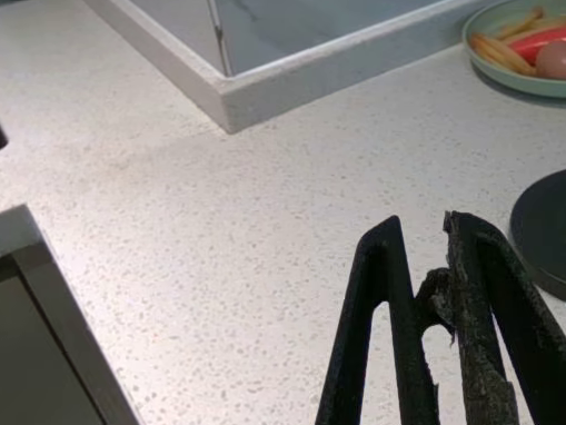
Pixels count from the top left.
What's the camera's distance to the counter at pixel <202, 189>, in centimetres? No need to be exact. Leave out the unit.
59
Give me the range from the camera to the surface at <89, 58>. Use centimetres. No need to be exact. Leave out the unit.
82
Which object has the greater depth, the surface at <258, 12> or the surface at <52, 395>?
surface at <52, 395>
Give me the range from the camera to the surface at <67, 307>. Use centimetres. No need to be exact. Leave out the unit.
70
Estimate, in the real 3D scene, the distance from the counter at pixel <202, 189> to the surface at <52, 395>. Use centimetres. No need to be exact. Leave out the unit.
30
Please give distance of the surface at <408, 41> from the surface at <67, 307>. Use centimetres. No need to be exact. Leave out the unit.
41
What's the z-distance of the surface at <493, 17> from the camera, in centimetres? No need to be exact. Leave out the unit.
72
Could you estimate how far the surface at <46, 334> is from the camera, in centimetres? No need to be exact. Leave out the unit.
71
